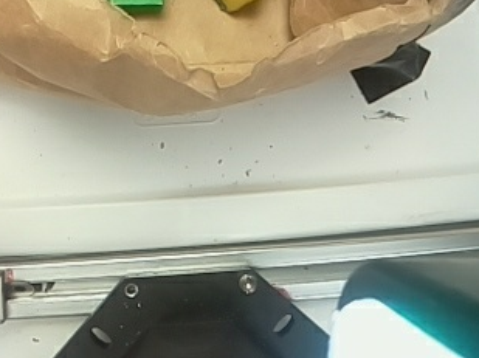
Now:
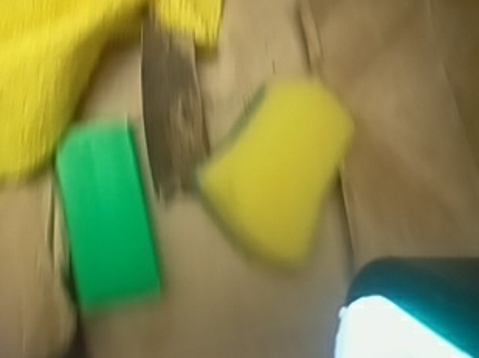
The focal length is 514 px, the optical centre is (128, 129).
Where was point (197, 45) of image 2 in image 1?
out of view
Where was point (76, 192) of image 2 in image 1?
out of view
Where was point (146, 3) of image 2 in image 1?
out of view
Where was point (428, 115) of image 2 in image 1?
out of view
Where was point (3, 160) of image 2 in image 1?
out of view
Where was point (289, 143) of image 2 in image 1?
out of view
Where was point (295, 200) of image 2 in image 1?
out of view
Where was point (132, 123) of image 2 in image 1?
out of view
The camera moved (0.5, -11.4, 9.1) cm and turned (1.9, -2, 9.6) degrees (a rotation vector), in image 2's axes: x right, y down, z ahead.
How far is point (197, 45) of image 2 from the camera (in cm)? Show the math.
Same point in image 1: out of view, so can't triangulate
Depth ~ 18.8 cm
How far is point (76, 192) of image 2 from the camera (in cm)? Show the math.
Same point in image 1: out of view, so can't triangulate
Depth ~ 17.9 cm
